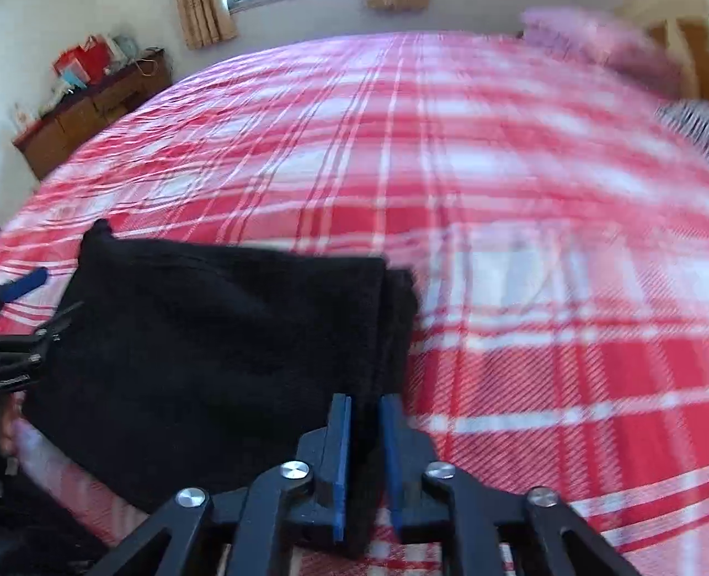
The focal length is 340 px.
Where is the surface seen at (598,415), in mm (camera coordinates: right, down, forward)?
(102, 51, 107)

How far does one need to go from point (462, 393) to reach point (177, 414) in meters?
0.130

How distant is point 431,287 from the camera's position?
7.02 inches

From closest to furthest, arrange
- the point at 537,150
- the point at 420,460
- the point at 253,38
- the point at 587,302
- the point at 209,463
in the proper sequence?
the point at 420,460
the point at 209,463
the point at 587,302
the point at 537,150
the point at 253,38

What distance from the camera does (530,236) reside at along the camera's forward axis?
0.184 metres

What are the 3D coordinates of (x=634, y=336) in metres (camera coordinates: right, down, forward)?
(0.139, 0.021, 0.124)

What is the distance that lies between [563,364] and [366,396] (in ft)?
0.295

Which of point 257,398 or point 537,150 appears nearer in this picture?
point 257,398

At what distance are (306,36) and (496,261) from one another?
2.351m

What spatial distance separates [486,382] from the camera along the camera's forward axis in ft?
0.442

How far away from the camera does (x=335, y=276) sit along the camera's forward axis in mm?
159

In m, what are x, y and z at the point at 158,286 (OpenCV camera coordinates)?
(-0.117, -0.003, 0.179)

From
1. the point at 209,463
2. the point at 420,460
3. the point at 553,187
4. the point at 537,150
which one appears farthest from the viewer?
the point at 537,150

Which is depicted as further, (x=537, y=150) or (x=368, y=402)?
(x=537, y=150)

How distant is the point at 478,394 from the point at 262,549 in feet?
0.363

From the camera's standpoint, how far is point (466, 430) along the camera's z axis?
4.84 inches

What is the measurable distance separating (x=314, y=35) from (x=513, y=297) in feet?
7.727

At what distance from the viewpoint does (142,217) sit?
0.322 m

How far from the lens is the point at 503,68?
1.843 ft

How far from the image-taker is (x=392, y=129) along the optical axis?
1.157 feet

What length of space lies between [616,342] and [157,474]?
0.224 m

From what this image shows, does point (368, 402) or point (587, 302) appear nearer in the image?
point (368, 402)

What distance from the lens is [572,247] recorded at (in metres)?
0.172
